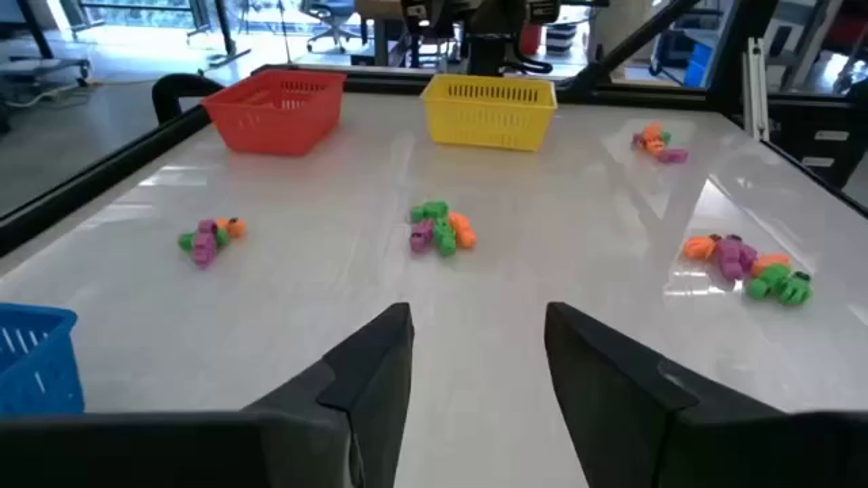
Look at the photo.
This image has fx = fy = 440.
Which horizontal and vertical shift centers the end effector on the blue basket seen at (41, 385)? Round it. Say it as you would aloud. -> seventeen centimetres left / six centimetres down
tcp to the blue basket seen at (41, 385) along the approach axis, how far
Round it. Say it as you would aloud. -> five centimetres
